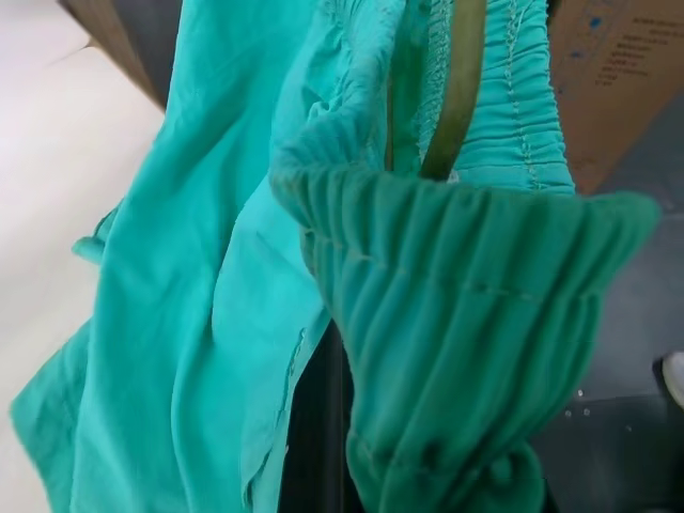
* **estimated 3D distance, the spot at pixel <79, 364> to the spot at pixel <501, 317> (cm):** 20.0
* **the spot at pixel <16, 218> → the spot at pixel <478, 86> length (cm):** 32.8
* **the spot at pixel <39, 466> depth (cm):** 19.4
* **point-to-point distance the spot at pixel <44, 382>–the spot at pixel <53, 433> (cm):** 2.4
